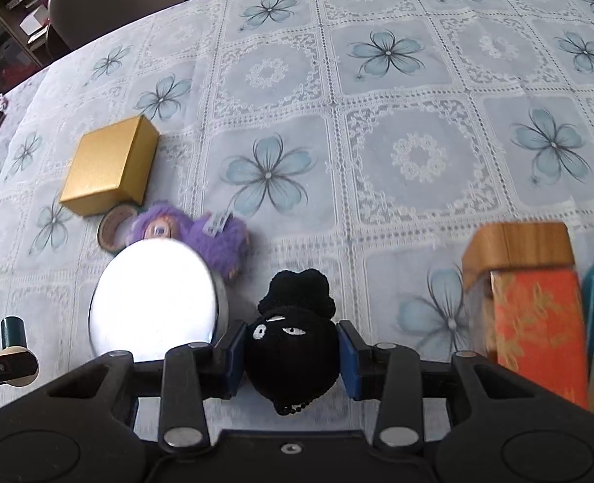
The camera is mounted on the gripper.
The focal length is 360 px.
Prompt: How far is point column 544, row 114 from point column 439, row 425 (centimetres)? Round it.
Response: Measured in 3D, the distance from point column 544, row 114 to point column 439, row 425 is 27 centimetres.

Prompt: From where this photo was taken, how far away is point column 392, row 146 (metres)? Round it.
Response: The depth of point column 392, row 146 is 0.28 metres.

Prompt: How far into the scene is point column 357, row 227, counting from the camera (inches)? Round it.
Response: The camera is separated from point column 357, row 227 by 10 inches.

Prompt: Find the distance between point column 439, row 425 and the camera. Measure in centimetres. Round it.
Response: Seen from the camera, point column 439, row 425 lies at a depth of 18 centimetres.

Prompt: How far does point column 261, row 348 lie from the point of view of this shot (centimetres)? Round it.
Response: Relative to the camera, point column 261, row 348 sits at a depth of 12 centimetres.

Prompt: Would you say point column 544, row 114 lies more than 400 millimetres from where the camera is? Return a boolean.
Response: False

